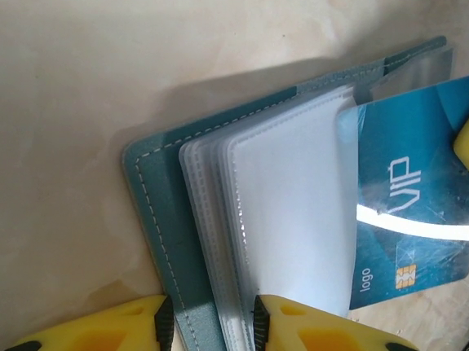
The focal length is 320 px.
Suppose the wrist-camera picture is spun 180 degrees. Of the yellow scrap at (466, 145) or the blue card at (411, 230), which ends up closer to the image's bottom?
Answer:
the yellow scrap
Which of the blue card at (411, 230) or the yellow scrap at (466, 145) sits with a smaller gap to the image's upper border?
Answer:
the yellow scrap
